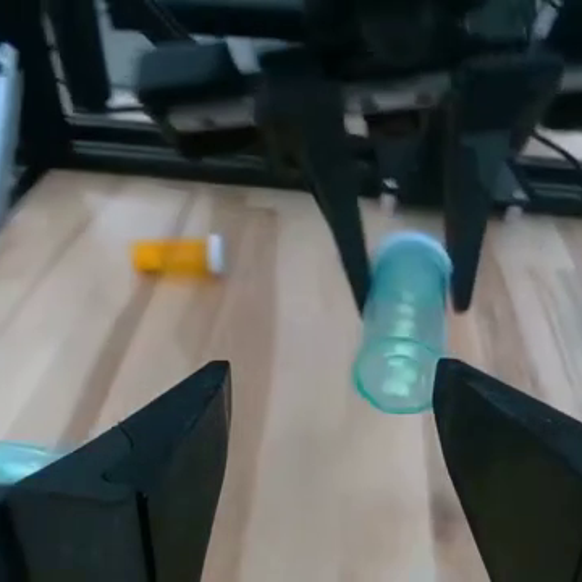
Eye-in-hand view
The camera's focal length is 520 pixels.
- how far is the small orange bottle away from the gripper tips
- 275 millimeters
